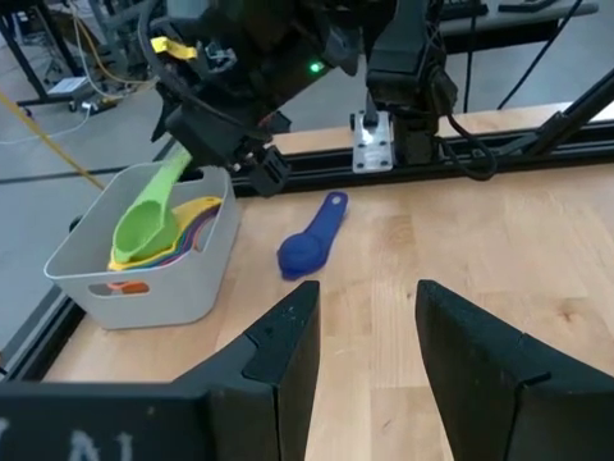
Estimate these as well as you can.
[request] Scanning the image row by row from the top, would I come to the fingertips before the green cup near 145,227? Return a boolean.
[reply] False
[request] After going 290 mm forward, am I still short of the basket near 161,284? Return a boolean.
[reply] False
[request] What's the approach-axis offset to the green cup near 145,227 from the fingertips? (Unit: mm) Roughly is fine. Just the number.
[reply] 277
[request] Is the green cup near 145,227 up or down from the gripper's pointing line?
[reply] down
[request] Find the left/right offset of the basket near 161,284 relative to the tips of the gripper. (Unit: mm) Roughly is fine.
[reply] left 156
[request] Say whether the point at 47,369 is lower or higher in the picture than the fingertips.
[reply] Lower
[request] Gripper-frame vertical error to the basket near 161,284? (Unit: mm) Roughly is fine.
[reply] down 107
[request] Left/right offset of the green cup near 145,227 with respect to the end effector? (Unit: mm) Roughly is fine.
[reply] left 188
